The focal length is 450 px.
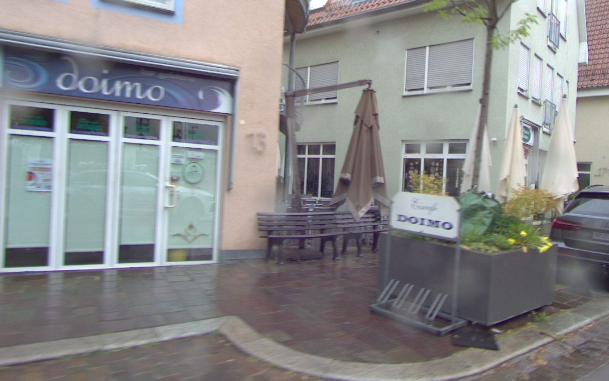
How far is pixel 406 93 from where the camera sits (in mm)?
13831

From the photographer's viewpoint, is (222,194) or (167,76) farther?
(222,194)

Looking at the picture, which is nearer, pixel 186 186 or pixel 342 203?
pixel 186 186

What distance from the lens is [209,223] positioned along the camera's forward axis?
724 cm

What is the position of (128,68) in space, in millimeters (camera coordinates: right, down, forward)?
(-2495, -1664, 6390)

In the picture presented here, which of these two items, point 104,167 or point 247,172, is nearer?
point 104,167

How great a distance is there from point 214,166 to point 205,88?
3.92 feet

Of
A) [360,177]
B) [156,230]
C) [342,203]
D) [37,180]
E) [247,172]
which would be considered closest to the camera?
[37,180]

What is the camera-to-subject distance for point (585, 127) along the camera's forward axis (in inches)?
831

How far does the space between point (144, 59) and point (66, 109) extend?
1.26 metres

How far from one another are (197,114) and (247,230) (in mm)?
1941

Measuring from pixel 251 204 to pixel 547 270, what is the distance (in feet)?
14.9

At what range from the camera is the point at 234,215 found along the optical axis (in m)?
7.22

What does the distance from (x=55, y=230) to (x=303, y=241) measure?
4.15 m

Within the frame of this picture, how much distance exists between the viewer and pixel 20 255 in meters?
6.28

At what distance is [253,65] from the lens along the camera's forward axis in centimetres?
722

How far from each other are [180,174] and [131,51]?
185 cm

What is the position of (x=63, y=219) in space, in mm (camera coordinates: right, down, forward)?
(-3370, 379, 6367)

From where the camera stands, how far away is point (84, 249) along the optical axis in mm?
6467

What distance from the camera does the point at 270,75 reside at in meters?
7.33

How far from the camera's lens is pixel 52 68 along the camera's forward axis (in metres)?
6.04

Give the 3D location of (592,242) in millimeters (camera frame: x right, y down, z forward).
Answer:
(3980, 686, 6032)

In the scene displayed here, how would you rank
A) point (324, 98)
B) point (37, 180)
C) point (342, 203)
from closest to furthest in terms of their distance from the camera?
point (37, 180)
point (342, 203)
point (324, 98)
